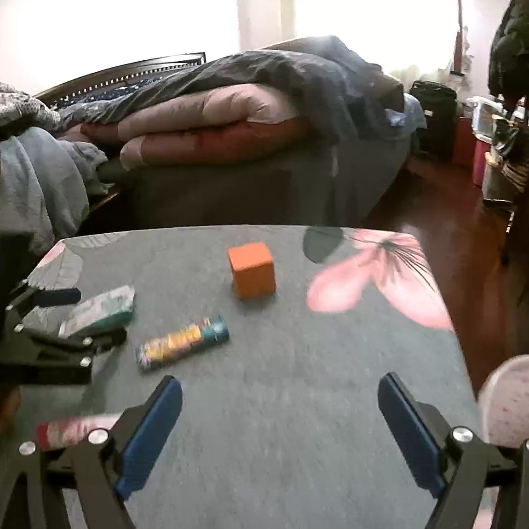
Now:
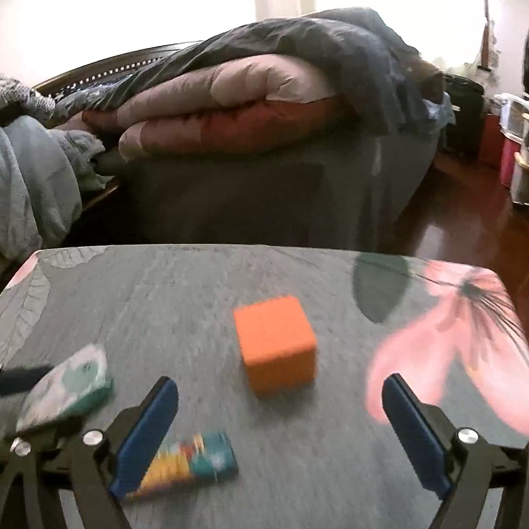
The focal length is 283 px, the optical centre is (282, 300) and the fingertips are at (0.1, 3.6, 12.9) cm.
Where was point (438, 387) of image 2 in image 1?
[355, 295]
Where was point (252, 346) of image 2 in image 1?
[238, 262]
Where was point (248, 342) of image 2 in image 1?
[235, 261]
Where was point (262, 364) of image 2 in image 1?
[244, 270]
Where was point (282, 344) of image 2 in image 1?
[255, 261]
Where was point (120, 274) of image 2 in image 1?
[143, 247]
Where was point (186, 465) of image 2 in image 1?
[199, 333]
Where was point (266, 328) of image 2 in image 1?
[245, 255]
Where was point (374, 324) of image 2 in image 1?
[314, 263]
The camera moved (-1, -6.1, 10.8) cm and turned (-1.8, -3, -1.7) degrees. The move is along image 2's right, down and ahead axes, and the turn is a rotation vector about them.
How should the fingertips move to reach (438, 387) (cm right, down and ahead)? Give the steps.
In image 1: (355, 295)
Lens distortion: too large to triangulate
Depth by eye ≈ 14.0 cm
Right of the camera ≈ 9.1 cm
Down from the camera ≈ 5.1 cm
Offset = (right, down, depth) - fingertips = (9.1, 5.1, 14.0) - (0.1, 3.6, 12.9) = (9.0, 1.5, 1.1) cm
If I closed now, would that point be between the fingertips? no
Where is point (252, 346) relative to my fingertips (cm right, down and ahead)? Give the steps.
In image 1: (238, 262)
Lens distortion: small
Corrected for the turn = (238, 262) rotated by (1.8, 3, 1.7) degrees = (254, 252)
Disparity in y = 252 - 346 = -94 px
Pixels from centre = 252 - 300 = -48 px
Depth = (focal length · move down - pixels from centre · move ahead) / disparity = (283 · (-6.1) - (-48) · 10.8) / (-94) = (-1726.3 - (-518.4)) / (-94) = -1207.9 / (-94) = 12.9 cm
Right of the camera = (x - centre x) · depth / focal length = (252 - 282) · 12.9 / 283 = -1.4 cm
Down from the camera = (y - centre y) · depth / focal length = (346 - 300) · 12.9 / 283 = 2.1 cm
Offset = (right, down, depth) - fingertips = (-1.4, 2.1, 12.9) - (0.1, 3.6, 12.9) = (-1.5, -1.5, 0.0) cm
If I closed now, would that point be between the fingertips? maybe
